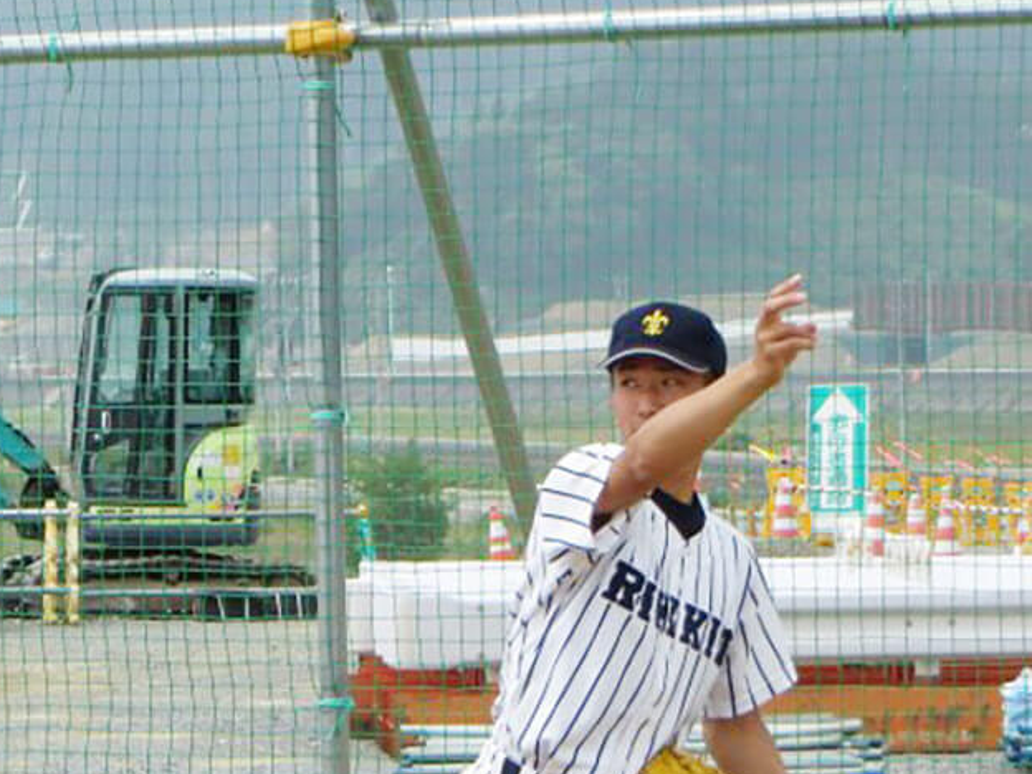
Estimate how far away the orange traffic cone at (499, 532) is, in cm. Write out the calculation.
Edge pixels: (490, 506), (503, 560)
Actual span ≈ 33.5 cm
Span in the image = √((503 − 490)² + (560 − 506)²) = 56 px
Focal length ≈ 2630 px
Depth = focal length × actual span / span in the image = 2630 × 33.5 / 56 = 1573.3 cm
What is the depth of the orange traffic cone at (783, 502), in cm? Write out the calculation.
Edge pixels: (785, 474), (784, 539)
Actual span ≈ 36.0 cm
Span in the image = √((785 − 784)² + (539 − 474)²) = 65 px
Depth = focal length × actual span / span in the image = 2630 × 36.0 / 65 = 1456.6 cm
